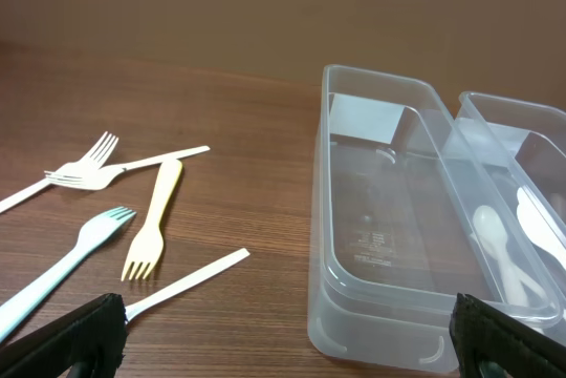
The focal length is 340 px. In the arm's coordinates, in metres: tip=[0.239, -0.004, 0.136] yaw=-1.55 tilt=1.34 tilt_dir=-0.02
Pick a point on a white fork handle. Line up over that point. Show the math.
White fork handle: pixel (29, 192)
Going straight down, the gripper lands: below the image
Offset right in the image: about -0.220 m
Offset up in the image: about 0.187 m
Image right, in the arm's axes = (cos(yaw), sin(yaw)) = (cos(-1.55), sin(-1.55)) = (0.021, -1.000)
Image up, in the arm's axes = (-sin(yaw), cos(yaw)) = (1.000, 0.021)
Move = offset right * image right + offset up * image up = -0.220 * (0.021, -1.000) + 0.187 * (1.000, 0.021) = (0.182, 0.224) m
Goal = tip + move = (0.239, -0.004) + (0.182, 0.224) = (0.421, 0.220) m
Length of the move = sqrt(0.182^2 + 0.224^2) = 0.289 m
Lined up already (within 0.02 m)? 0.289 >= 0.02, so no
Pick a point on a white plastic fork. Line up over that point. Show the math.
White plastic fork: pixel (94, 158)
Going straight down, the gripper lands: below the image
Offset right in the image: about -0.185 m
Offset up in the image: about 0.245 m
Image right, in the arm's axes = (cos(yaw), sin(yaw)) = (cos(-1.55), sin(-1.55)) = (0.021, -1.000)
Image up, in the arm's axes = (-sin(yaw), cos(yaw)) = (1.000, 0.021)
Move = offset right * image right + offset up * image up = -0.185 * (0.021, -1.000) + 0.245 * (1.000, 0.021) = (0.241, 0.190) m
Goal = tip + move = (0.239, -0.004) + (0.241, 0.190) = (0.480, 0.186) m
Length of the move = sqrt(0.241^2 + 0.190^2) = 0.307 m
Lined up already (within 0.02 m)? 0.307 >= 0.02, so no
